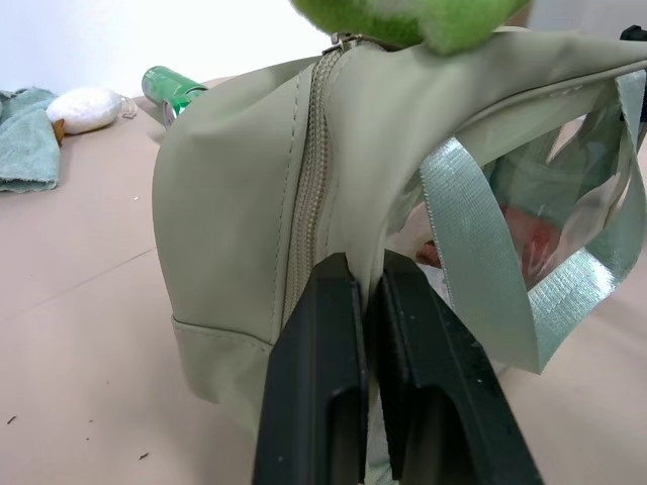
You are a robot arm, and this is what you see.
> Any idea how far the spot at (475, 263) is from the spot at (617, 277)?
118 mm
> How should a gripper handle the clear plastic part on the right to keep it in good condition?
Gently, without creasing or scratching it
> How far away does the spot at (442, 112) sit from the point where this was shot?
93 mm
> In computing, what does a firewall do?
It monitors network traffic and blocks connections that break its security rules.
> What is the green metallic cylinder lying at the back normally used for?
Holding a drink
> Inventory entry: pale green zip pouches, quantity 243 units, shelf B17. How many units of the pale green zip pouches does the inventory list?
The inventory lists 243 units.
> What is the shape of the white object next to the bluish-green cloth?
It is a rounded oval.
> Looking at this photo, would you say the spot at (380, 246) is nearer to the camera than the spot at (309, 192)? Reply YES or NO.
YES
